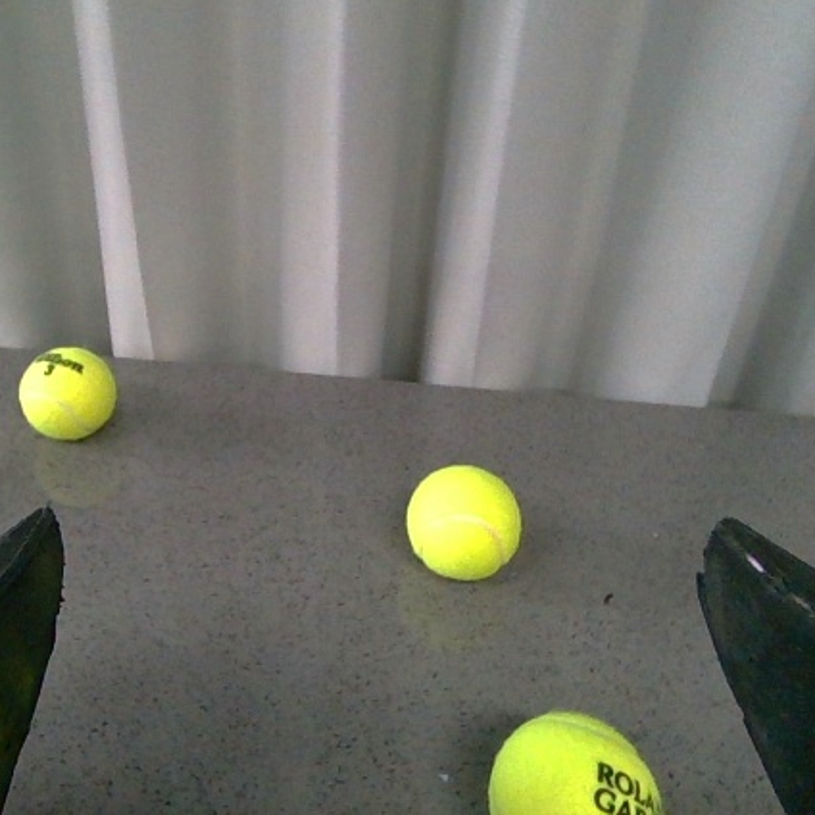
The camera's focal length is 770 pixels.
Estimate depth: the tennis ball near (x=466, y=525). Tell me briefly. The range from the camera to the tennis ball near (x=466, y=525) is 442 millimetres.
Operator question: is the tennis ball near (x=466, y=525) on the right of the gripper? (Y/N) Y.
